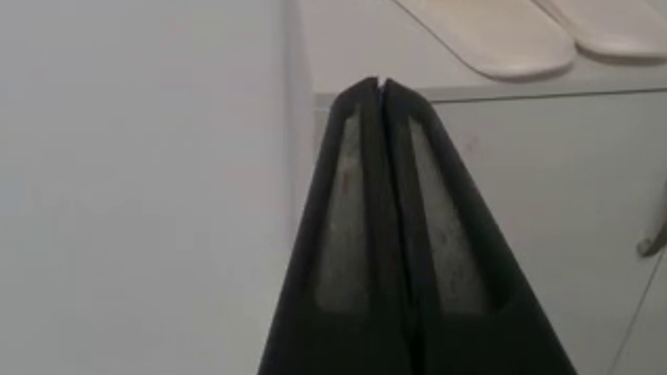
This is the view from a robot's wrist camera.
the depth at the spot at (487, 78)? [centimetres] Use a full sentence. The photo places the spot at (487, 78) at a depth of 33.8 cm.
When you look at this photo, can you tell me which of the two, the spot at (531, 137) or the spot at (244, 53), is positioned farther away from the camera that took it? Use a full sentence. Between the spot at (531, 137) and the spot at (244, 53), the more distant from the lens is the spot at (244, 53).
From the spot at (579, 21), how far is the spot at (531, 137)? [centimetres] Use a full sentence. Going straight from the spot at (579, 21) to the spot at (531, 137) covers 6.7 cm.
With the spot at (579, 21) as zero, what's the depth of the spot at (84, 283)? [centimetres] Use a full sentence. The distance from the camera to the spot at (84, 283) exceeds that to the spot at (579, 21) by 37.3 cm.
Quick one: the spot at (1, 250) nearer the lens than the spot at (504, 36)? no
